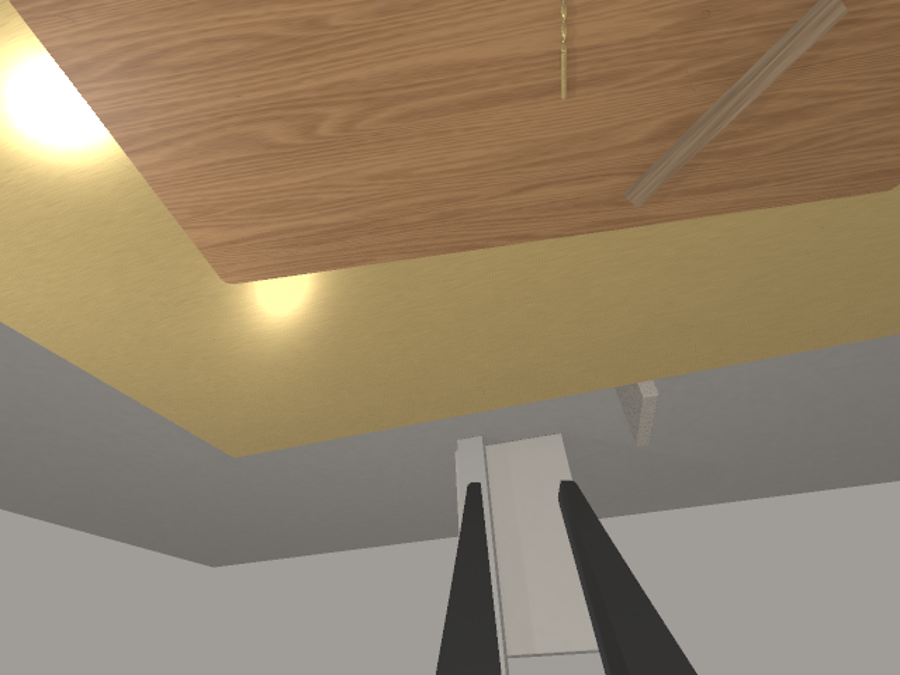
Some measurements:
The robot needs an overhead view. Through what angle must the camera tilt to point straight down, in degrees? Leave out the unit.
49
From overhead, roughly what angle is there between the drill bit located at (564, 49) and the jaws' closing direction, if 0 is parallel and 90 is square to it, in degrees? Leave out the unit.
78
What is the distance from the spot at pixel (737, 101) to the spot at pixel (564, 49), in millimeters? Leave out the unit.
146
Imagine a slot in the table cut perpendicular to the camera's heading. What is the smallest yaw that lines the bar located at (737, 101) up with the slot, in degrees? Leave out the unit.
58
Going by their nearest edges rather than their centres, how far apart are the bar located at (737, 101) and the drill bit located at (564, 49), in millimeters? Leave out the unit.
108
